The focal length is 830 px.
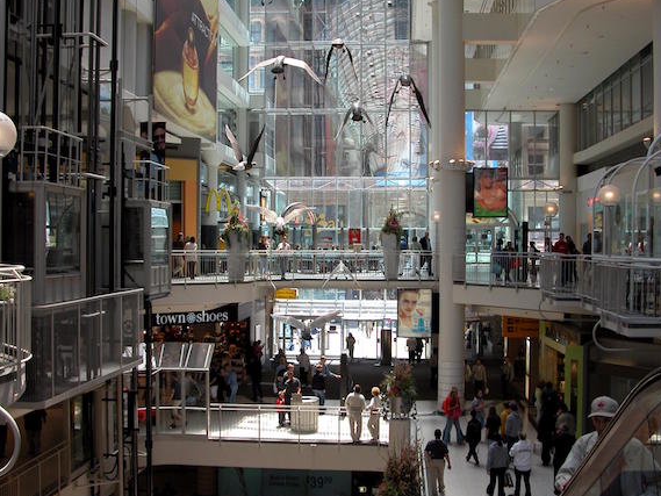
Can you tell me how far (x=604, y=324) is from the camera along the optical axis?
13536 millimetres

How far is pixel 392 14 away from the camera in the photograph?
44977 mm

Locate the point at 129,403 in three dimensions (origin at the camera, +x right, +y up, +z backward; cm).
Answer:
(-412, -319, -1702)

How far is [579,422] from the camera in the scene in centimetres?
1960

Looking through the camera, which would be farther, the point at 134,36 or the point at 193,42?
the point at 193,42

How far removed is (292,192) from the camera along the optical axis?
46384mm

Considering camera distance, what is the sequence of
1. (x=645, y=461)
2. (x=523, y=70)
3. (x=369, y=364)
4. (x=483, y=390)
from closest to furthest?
(x=645, y=461) → (x=483, y=390) → (x=523, y=70) → (x=369, y=364)

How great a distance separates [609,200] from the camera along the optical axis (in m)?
14.8

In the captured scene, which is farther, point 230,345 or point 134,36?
point 230,345

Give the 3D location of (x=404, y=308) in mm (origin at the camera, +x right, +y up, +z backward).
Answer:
(2916, -2369, -32520)

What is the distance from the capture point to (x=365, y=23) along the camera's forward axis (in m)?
45.1

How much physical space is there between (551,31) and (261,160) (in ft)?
79.2

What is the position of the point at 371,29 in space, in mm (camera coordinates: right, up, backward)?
(2216, 11904, -45075)

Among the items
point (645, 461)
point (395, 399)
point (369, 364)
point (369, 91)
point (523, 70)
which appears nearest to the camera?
point (645, 461)

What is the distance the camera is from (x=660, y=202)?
13061 millimetres

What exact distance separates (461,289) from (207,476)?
9.47 metres

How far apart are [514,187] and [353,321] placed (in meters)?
11.1

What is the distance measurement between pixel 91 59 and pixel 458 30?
14.2 meters

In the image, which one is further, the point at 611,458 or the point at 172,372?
the point at 172,372

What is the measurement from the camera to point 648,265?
39.7ft

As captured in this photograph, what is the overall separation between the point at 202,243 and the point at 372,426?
1705 cm

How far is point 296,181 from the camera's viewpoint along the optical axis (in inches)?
1824

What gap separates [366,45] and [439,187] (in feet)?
67.6
